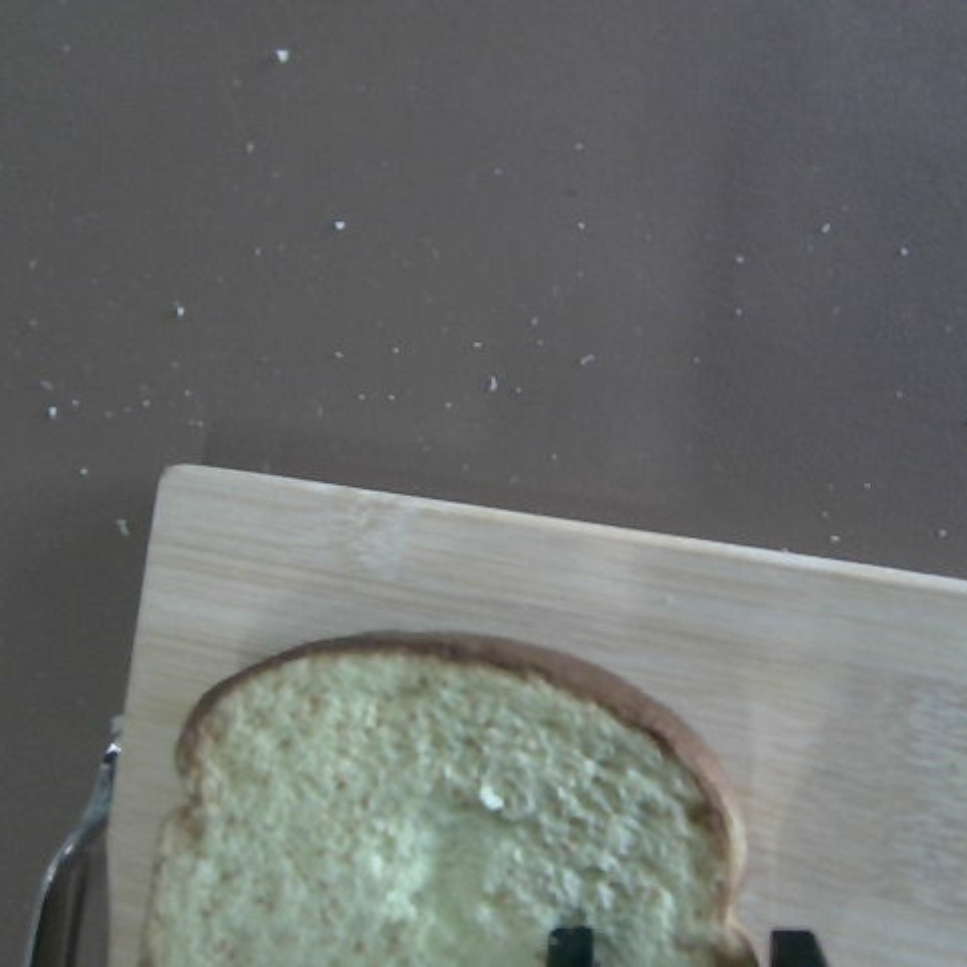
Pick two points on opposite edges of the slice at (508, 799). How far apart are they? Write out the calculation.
Physical size: about 9.9 cm
Endpoints: (184, 799), (730, 799)
Size in the image = 730 - 184 = 546 px
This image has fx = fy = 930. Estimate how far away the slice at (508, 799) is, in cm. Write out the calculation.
Depth = focal length * physical size / size in the image = 930 * 9.9 / 546 = 16.9 cm
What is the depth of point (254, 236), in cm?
21.4
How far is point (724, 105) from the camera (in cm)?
18.9
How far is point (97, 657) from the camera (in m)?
0.22
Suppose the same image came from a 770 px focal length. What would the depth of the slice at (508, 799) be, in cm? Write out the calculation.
Depth = focal length * physical size / size in the image = 770 * 9.9 / 546 = 14.0 cm
